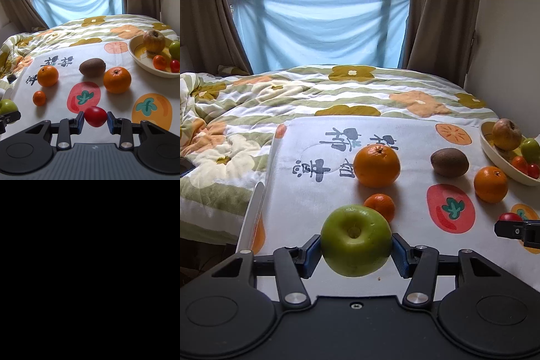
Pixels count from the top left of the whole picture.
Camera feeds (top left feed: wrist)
What would you say the width of the kiwi @ (92, 67) is?
Answer: Just about 0.047m.
Identify whichever of the red tomato @ (95, 116) and the cream bowl @ (139, 63) lies farther from the camera.
Answer: Looks like the cream bowl.
How long is the kiwi @ (92, 67) physically?
Answer: Roughly 0.067m.
